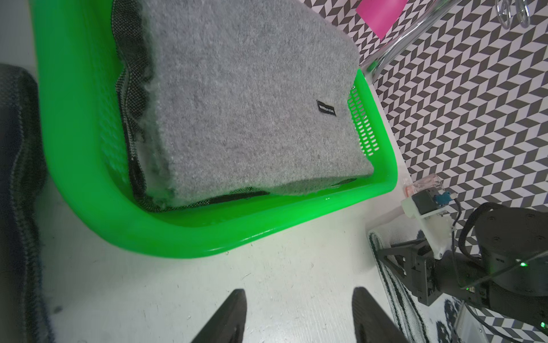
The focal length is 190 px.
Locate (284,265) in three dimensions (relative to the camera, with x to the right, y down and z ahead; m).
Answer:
(0.006, 0.113, 0.257)

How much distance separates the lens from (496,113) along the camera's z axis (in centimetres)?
50.4

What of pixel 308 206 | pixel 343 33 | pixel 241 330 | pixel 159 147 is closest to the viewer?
pixel 241 330

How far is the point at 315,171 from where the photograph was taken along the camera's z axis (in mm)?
242

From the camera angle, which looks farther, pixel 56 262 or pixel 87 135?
pixel 56 262

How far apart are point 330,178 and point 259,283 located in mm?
152

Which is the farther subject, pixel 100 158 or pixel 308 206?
pixel 308 206

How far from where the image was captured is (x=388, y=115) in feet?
2.31

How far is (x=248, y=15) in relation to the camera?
0.19 m

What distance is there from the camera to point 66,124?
92 millimetres

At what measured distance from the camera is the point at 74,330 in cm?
13.3

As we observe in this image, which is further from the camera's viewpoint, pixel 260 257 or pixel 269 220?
pixel 260 257

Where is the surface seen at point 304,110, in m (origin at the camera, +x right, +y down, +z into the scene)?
(0.033, -0.080, 0.255)

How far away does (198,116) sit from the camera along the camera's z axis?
15.0 cm

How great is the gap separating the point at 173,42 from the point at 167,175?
0.295 ft

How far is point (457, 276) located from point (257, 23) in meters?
0.36

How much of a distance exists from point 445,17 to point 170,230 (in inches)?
32.45

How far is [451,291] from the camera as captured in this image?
255 millimetres

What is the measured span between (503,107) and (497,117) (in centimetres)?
2.5

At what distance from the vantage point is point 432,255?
0.875ft

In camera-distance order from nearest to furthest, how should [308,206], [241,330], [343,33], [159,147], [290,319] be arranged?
[241,330]
[159,147]
[308,206]
[290,319]
[343,33]

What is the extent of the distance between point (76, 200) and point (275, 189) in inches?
5.71

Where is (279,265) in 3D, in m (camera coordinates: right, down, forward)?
(0.000, 0.111, 0.252)
